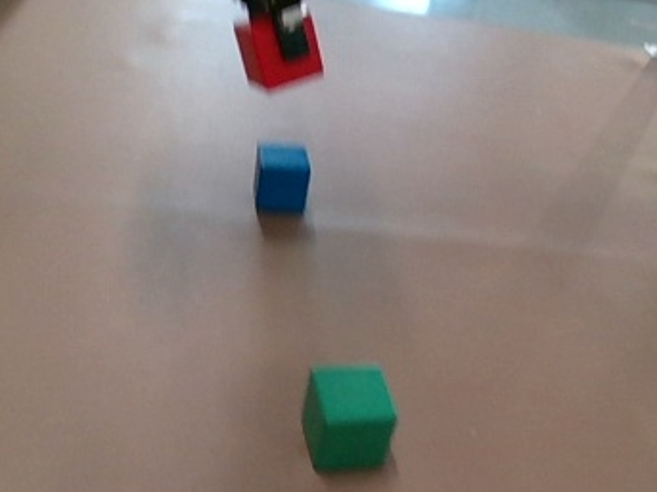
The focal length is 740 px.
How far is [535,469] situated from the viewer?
516 mm

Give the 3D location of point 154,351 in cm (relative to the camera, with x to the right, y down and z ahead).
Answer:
(-13.1, 8.0, 55.5)

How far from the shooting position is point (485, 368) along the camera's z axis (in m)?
0.601

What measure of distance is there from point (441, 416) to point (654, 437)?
17.0cm

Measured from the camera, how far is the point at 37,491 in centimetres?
43.5

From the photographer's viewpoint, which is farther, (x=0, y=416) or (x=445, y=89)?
(x=445, y=89)

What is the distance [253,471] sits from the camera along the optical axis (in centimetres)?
47.4

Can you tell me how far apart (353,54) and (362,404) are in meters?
0.820

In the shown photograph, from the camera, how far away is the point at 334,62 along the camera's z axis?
3.764 feet

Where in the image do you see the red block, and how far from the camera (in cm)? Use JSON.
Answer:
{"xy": [284, 71], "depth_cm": 59.4}

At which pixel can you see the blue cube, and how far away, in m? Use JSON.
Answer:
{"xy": [282, 177], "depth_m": 0.725}

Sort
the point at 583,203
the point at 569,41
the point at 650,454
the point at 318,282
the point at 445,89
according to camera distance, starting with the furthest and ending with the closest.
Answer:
1. the point at 569,41
2. the point at 445,89
3. the point at 583,203
4. the point at 318,282
5. the point at 650,454

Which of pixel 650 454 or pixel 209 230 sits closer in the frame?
pixel 650 454

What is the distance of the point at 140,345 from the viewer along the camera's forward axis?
55.7 centimetres

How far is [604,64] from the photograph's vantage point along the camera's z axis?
1.371 metres

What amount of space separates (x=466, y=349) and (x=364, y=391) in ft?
0.533

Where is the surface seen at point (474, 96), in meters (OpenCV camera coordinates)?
(0.216, -0.221, 1.119)

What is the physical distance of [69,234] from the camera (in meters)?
0.661

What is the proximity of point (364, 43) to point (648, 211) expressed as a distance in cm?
55.6
